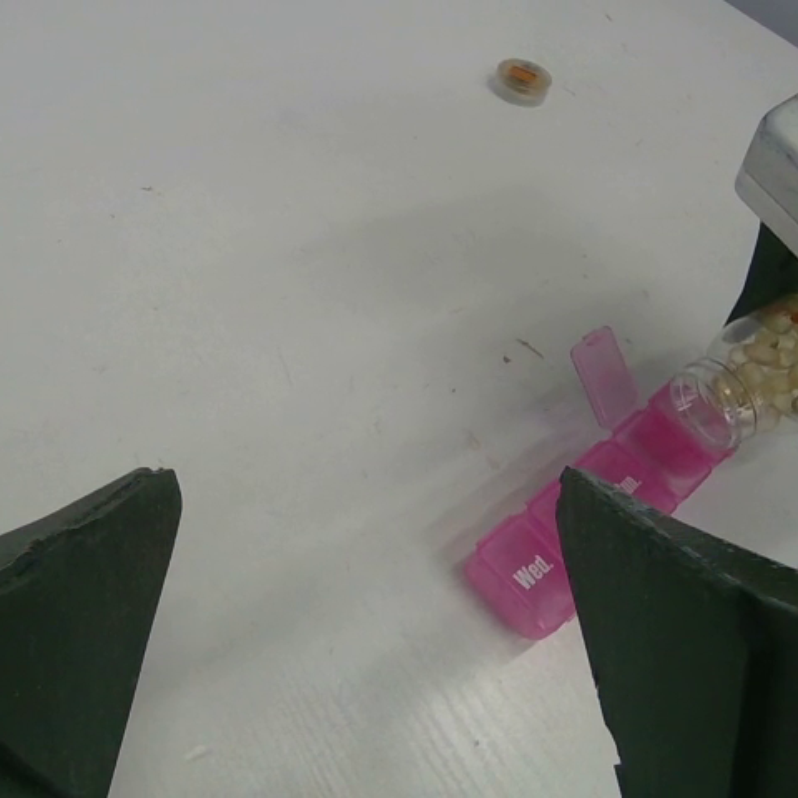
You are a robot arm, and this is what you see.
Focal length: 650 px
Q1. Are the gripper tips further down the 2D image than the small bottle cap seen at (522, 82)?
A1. yes

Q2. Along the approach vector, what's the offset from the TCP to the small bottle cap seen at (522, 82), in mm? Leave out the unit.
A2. 380

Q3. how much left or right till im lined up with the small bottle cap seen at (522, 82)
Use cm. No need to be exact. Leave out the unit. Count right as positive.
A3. +11

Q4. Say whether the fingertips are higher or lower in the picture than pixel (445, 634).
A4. higher

